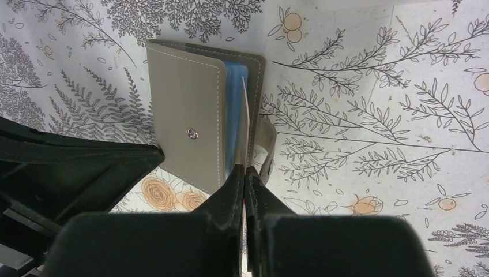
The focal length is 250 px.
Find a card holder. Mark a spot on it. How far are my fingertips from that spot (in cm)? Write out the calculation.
Where the fingertips would meet: pixel (245, 172), depth ≈ 14.9 cm
Card holder: pixel (185, 64), depth ≈ 14.6 cm
Ahead = object depth − fingertip depth = 14.6 − 14.9 = -0.3 cm
Right of the fingertips ≈ -3.5 cm
Down from the fingertips ≈ -6.3 cm
Distance = √(ahead² + right² + down²) = √((-0.3)² + (-3.5)² + (-6.3)²) = 7.2 cm
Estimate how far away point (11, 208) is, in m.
0.14
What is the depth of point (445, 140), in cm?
14.4
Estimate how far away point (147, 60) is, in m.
0.17
